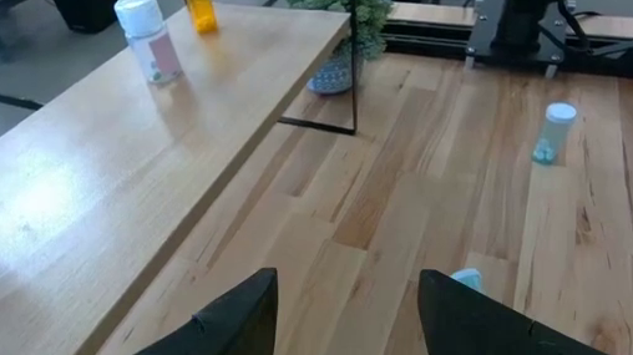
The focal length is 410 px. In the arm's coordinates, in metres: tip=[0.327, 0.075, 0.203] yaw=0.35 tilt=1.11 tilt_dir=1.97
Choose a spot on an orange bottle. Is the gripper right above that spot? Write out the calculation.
Orange bottle: at (202, 10)
Going straight down, the gripper lands: below the picture
Error right in the picture ~ -0.130 m
Error up in the picture ~ 0.357 m
Picture right, in the arm's axes = (cos(yaw), sin(yaw)) = (cos(0.35), sin(0.35)) = (0.939, 0.343)
Picture up, in the arm's axes = (-sin(yaw), cos(yaw)) = (-0.343, 0.939)
Move = error right * picture right + error up * picture up = -0.130 * (0.939, 0.343) + 0.357 * (-0.343, 0.939) = (-0.245, 0.291) m
Goal = tip + move = (0.327, 0.075) + (-0.245, 0.291) = (0.082, 0.366) m
Distance to move = sqrt((-0.245)**2 + 0.291**2) = 0.380 m
Lined up (within 0.02 m)? 0.380 >= 0.02, so no
